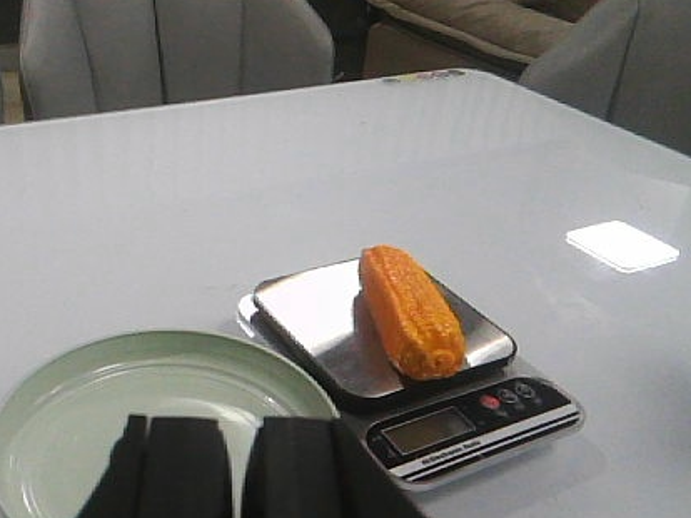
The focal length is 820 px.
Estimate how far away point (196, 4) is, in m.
1.253
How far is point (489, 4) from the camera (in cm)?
185.4
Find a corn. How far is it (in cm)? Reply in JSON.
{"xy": [416, 325], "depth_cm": 47.9}
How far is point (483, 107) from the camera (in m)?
1.046
